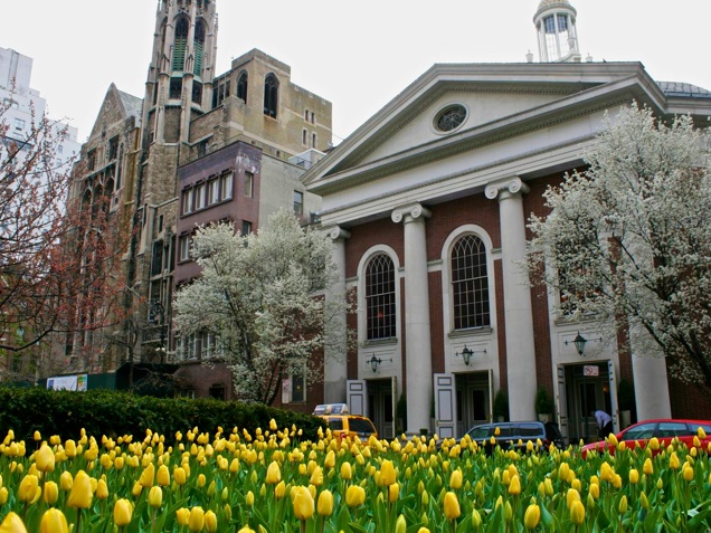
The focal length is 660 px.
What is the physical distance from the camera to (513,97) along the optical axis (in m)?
30.9

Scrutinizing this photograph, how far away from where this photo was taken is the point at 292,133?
66579 millimetres

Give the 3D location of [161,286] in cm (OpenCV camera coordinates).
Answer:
(-1562, 162, 5316)

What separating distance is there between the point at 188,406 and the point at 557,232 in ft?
46.4

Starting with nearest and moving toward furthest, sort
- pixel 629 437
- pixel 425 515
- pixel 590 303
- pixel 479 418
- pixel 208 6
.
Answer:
pixel 425 515
pixel 629 437
pixel 590 303
pixel 479 418
pixel 208 6

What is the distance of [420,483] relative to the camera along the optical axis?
15.5 feet

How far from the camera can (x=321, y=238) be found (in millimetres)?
35050

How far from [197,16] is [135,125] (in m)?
14.1

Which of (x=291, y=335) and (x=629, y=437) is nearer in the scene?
(x=629, y=437)

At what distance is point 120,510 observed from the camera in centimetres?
298

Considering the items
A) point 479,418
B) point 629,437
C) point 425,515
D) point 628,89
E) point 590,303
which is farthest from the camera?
point 479,418

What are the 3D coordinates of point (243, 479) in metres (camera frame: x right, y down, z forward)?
(-1.03, 1.96, 6.08)

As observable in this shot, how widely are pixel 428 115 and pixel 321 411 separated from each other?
16047 millimetres

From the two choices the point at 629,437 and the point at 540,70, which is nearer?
the point at 629,437

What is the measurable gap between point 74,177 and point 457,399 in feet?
67.3

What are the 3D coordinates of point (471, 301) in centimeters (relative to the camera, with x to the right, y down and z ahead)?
(548, 164, 3139)

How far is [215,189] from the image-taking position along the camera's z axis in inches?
1838

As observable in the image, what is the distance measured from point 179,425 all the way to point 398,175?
72.4 feet

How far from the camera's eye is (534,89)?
30.1m

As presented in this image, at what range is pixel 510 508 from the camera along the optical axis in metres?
3.89

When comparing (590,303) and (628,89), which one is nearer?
(590,303)

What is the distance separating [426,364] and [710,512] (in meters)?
26.8

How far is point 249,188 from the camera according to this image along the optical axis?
45664 mm
